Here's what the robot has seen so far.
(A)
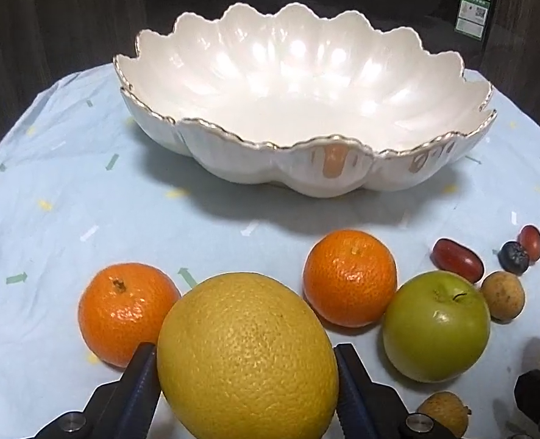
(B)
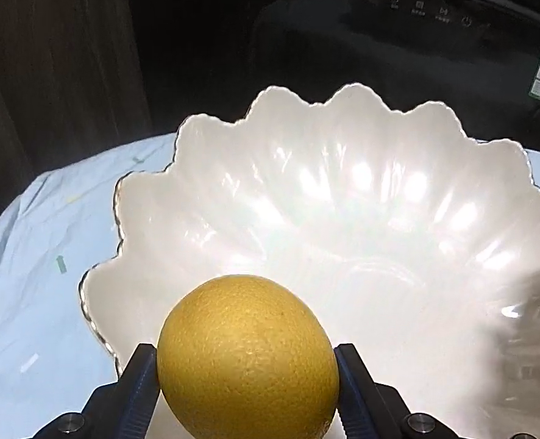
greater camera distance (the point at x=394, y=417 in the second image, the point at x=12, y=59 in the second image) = The point at x=12, y=59 in the second image.
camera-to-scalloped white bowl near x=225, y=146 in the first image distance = 17.4 cm.
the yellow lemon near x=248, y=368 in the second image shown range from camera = 8.6 cm.
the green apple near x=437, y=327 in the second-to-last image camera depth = 12.9 cm.
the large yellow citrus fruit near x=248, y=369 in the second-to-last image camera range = 8.6 cm.
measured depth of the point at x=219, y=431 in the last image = 8.5 cm.
